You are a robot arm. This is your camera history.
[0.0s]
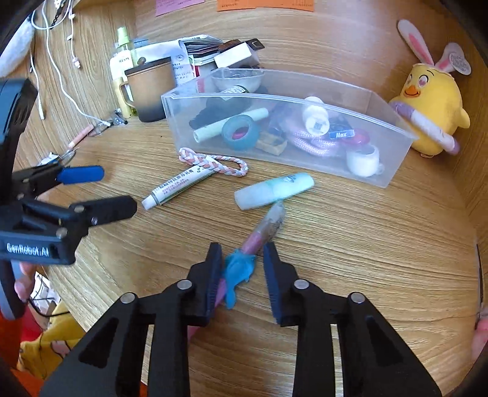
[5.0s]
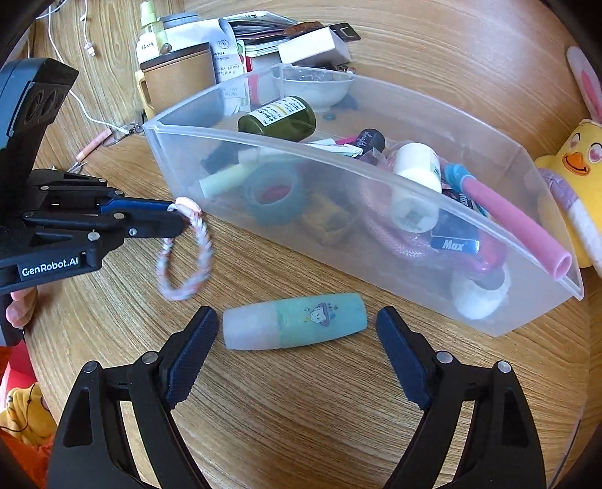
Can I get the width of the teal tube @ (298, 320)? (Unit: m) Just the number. 0.024
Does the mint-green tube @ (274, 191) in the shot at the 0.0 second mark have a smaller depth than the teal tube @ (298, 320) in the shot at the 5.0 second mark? No.
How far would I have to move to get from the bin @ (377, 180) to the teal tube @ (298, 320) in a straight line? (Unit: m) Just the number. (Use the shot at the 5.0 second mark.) 0.070
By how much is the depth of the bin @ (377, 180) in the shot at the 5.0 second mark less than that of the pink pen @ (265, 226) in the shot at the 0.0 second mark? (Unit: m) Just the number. 0.062
